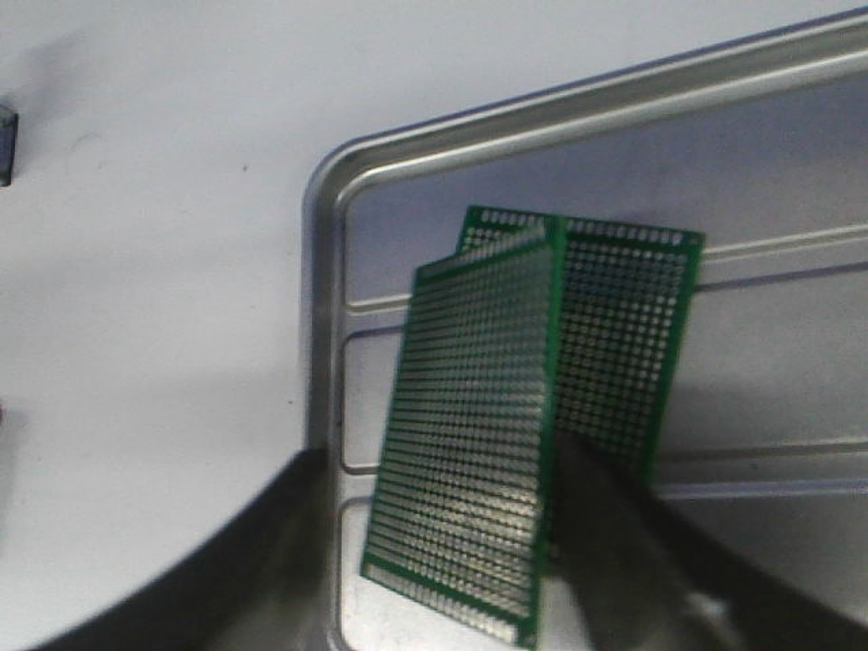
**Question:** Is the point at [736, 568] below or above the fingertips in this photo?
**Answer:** below

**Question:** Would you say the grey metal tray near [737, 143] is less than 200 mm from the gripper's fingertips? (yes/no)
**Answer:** yes

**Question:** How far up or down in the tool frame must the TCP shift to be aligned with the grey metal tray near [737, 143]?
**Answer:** 52 mm up

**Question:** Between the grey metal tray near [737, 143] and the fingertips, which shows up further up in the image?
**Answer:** the grey metal tray near [737, 143]

